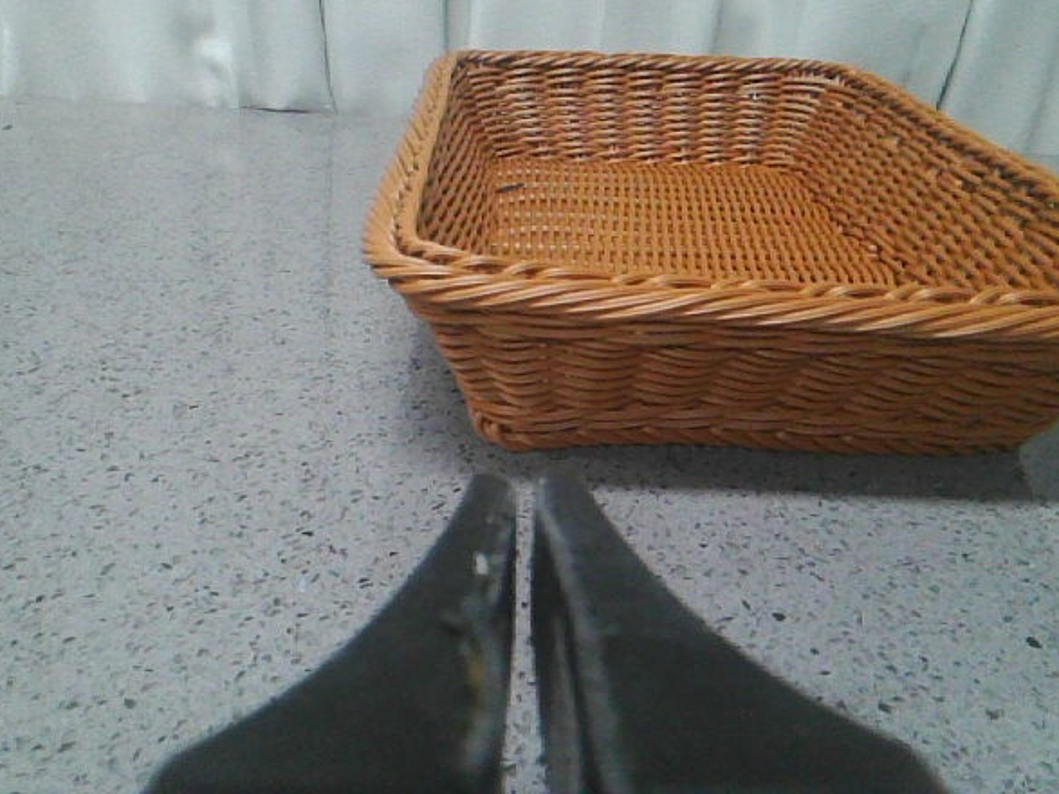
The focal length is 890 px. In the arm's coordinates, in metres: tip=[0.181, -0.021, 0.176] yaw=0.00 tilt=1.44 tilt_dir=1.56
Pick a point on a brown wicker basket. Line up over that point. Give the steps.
Brown wicker basket: at (648, 248)
Going straight down, the gripper lands: below the picture
Offset right in the picture ≈ 0.068 m
Offset up in the picture ≈ 0.284 m
Picture right, in the arm's axes = (cos(yaw), sin(yaw)) = (cos(0.00), sin(0.00)) = (1.000, 0.000)
Picture up, in the arm's axes = (-sin(yaw), cos(yaw)) = (0.000, 1.000)
Move = offset right × picture right + offset up × picture up = 0.068 × (1.000, 0.000) + 0.284 × (0.000, 1.000) = (0.068, 0.284) m
New position = tip + move = (0.181, -0.021) + (0.068, 0.284) = (0.249, 0.263) m
Length of the move = √(0.068² + 0.284²) = 0.292 m
Lined up to begin with (within 0.02 m)? 0.292 ≥ 0.02, so no
